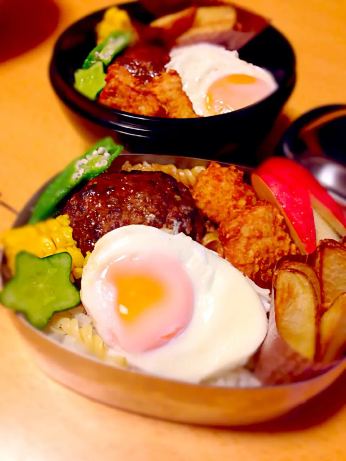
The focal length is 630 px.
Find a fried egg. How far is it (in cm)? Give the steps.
Location: (171, 304)
Opposite edges: (87, 261), (256, 349)
Apparent size = √((256 - 87)² + (349 - 261)²) = 191 px
True size ≈ 9.6 cm
Depth = focal length · true size / apparent size = 630 · 9.6 / 191 = 31.7 cm
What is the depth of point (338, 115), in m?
0.467
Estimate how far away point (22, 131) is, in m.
0.467
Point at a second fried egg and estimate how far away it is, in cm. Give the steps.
Location: (219, 79)
Opposite edges: (169, 62), (269, 94)
Apparent size = √((269 - 169)² + (94 - 62)²) = 105 px
True size ≈ 7.4 cm
Depth = focal length · true size / apparent size = 630 · 7.4 / 105 = 44.4 cm
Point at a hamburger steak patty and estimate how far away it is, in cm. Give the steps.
Location: (131, 205)
Opposite edges: (62, 211), (195, 204)
Apparent size = √((195 - 62)² + (211 - 204)²) = 133 px
True size ≈ 7.3 cm
Depth = focal length · true size / apparent size = 630 · 7.3 / 133 = 34.6 cm
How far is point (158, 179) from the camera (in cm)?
35.6
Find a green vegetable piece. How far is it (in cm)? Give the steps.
Location: (75, 177)
Opposite edges: (29, 221), (114, 143)
Apparent size = √((114 - 29)² + (221 - 143)²) = 115 px
True size ≈ 6.7 cm
Depth = focal length · true size / apparent size = 630 · 6.7 / 115 = 36.7 cm
